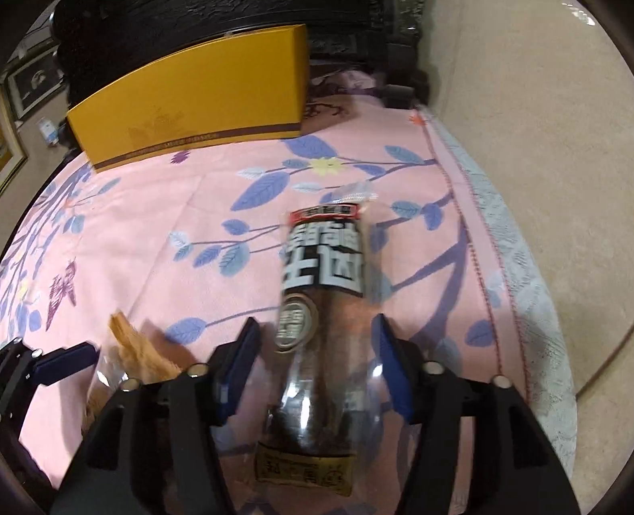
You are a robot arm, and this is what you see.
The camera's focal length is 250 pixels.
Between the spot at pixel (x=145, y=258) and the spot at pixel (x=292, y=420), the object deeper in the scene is the spot at pixel (x=145, y=258).
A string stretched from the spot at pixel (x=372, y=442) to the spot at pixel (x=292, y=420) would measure 4.3 cm.
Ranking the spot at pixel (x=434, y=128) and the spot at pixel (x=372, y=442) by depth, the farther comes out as the spot at pixel (x=434, y=128).
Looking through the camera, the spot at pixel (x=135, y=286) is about 13.9 cm away.
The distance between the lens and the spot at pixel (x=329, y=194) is 18.3 cm.
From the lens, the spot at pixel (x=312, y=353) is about 9.0 cm away.
